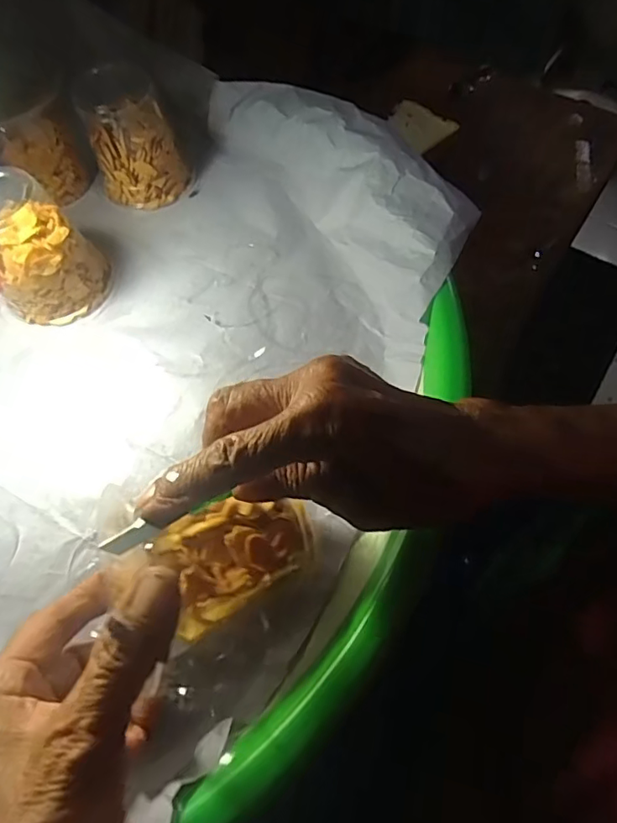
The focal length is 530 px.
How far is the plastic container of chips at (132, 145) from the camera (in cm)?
42.4
